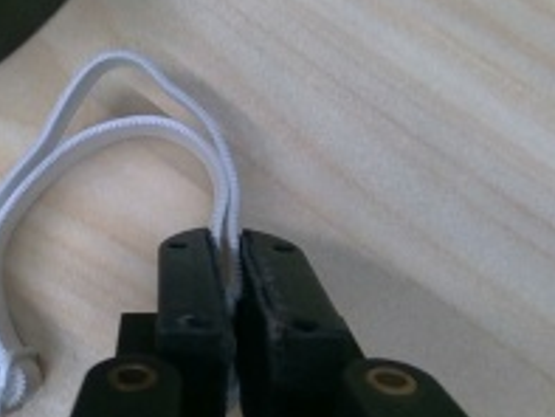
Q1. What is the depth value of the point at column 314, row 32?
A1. 12.3 cm

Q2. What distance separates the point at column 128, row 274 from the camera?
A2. 11.3 cm

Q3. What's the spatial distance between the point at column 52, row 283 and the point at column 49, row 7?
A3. 5.3 cm

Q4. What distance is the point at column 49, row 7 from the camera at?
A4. 11.3 cm

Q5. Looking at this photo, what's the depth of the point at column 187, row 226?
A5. 11.3 cm

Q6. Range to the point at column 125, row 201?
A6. 11.4 cm

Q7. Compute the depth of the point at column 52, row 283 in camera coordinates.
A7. 11.1 cm

